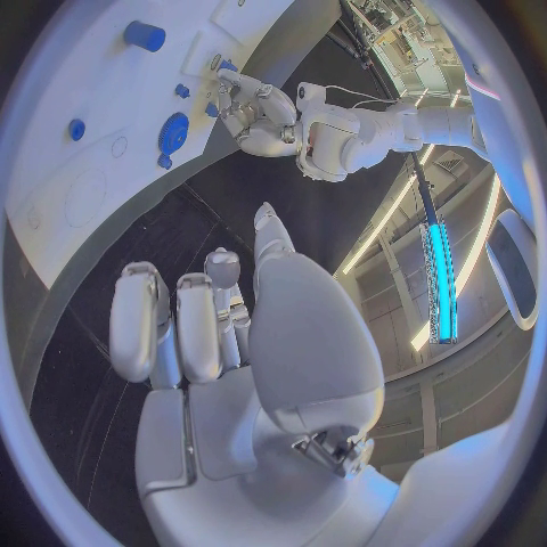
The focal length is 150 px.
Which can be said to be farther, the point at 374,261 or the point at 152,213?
the point at 374,261

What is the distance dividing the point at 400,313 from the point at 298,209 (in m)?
2.493

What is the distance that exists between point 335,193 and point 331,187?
0.057 m

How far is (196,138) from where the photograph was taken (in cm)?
27.3

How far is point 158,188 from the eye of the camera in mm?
264

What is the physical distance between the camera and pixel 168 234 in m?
0.622

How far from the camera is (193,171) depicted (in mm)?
371

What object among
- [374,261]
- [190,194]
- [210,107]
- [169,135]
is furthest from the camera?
[374,261]

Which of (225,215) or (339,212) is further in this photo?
(339,212)

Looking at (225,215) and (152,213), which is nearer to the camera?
(152,213)

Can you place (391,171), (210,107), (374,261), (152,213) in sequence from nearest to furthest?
(210,107)
(152,213)
(391,171)
(374,261)

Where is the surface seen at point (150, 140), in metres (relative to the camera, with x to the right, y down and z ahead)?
(-0.174, -0.157, 0.156)

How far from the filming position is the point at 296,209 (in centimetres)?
105.4

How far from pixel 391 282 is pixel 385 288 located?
14.5cm

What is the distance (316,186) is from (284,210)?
274 mm

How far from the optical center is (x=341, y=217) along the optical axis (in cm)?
114.1

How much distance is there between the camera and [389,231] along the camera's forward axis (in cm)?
265.4

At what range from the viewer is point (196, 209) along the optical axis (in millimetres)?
733

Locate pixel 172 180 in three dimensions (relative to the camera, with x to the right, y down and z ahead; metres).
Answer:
(-0.228, -0.176, 0.300)

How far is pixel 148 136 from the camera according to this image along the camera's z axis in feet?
0.478

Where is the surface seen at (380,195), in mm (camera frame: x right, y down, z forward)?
(988, -550, 1087)

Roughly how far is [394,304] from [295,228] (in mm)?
2422

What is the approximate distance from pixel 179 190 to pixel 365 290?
3147 mm
